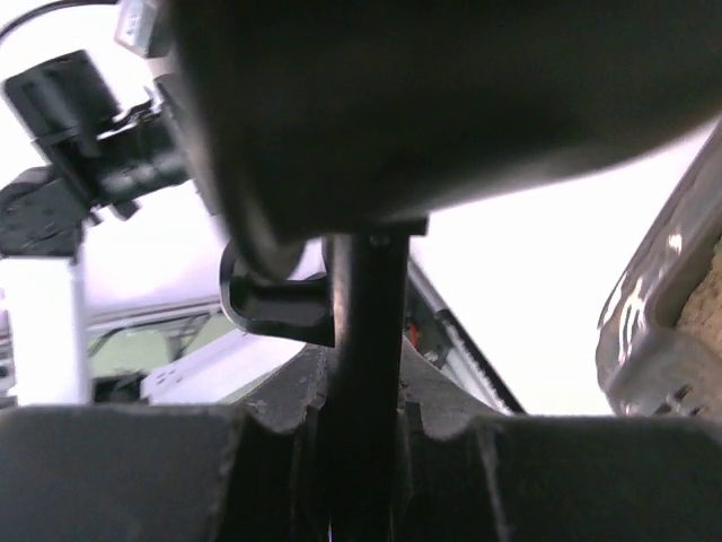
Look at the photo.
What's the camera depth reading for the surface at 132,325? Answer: around 84.5 centimeters
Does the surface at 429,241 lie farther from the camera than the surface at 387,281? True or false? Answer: true
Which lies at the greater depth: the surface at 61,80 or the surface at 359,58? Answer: the surface at 61,80
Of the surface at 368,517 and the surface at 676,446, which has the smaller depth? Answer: the surface at 676,446
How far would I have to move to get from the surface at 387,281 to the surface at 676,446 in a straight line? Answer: around 4.9 centimeters
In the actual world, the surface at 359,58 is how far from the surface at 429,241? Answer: around 47.4 centimeters
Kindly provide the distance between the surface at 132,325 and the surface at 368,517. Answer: around 88.1 centimeters
